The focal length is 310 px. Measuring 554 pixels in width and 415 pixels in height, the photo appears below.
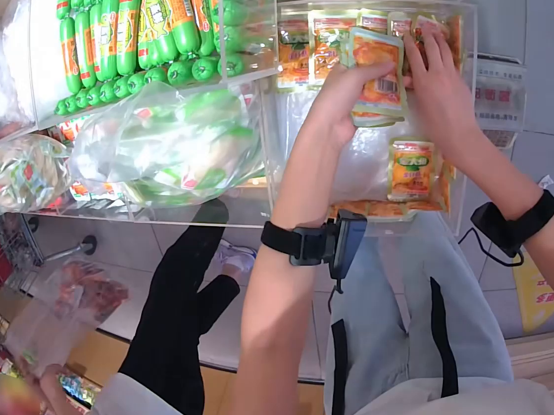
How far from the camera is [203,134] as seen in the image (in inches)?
12.56

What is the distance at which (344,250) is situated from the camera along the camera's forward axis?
11.96 inches

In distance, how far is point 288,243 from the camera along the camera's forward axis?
0.28 metres

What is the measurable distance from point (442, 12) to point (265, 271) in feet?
1.24

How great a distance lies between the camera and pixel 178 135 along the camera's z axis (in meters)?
0.32

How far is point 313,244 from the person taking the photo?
0.28 metres

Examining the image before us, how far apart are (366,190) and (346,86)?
201 millimetres

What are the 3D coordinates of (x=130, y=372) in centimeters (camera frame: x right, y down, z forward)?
(-39.5, 40.4, 62.5)

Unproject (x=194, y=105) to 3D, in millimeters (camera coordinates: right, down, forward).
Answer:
(-92, -107, 308)

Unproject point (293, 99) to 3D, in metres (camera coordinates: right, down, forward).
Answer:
(0.019, -0.146, 0.398)

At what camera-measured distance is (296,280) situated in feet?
0.90

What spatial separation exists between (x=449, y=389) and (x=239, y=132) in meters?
0.42

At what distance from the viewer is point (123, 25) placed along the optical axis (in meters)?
0.23

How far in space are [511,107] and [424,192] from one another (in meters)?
0.68

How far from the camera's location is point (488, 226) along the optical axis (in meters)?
0.27

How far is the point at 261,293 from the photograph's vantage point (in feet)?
0.90
